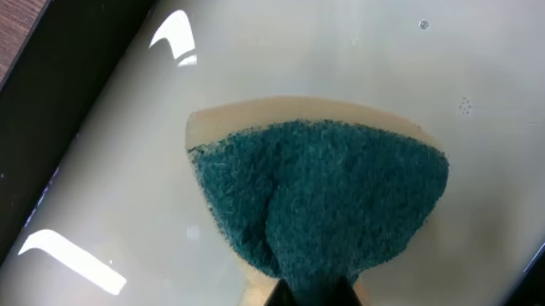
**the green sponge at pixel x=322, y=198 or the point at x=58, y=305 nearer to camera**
The green sponge at pixel x=322, y=198.

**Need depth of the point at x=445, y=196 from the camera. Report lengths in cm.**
About 14.7 centimetres.

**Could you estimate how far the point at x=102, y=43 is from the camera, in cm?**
About 13.4 centimetres.

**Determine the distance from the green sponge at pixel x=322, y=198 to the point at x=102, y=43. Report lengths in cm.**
About 9.3 centimetres.

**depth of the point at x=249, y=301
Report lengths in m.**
About 0.157 metres.

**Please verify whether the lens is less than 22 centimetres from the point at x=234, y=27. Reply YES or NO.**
YES.

